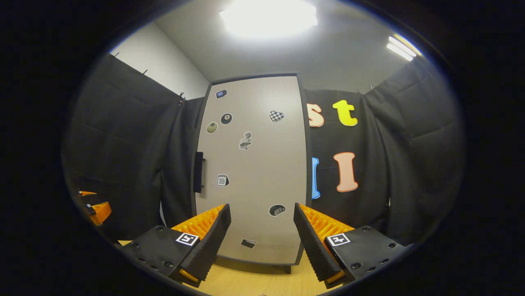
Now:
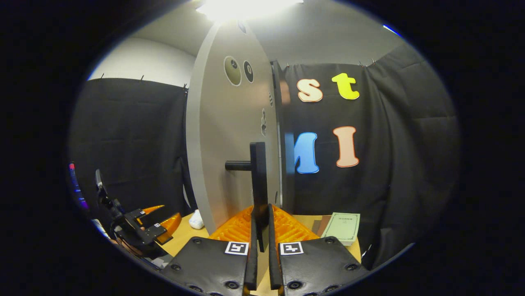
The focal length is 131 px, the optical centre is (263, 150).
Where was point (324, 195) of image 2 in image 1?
hidden
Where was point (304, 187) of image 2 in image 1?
hidden
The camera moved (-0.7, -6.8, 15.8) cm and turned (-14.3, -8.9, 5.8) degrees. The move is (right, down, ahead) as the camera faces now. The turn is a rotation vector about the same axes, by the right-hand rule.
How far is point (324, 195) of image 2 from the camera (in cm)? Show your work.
Match in image 1: hidden, so can't triangulate
Estimated depth ≈ 78.3 cm
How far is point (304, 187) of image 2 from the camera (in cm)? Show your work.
Match in image 1: hidden, so can't triangulate
Estimated depth ≈ 83.4 cm
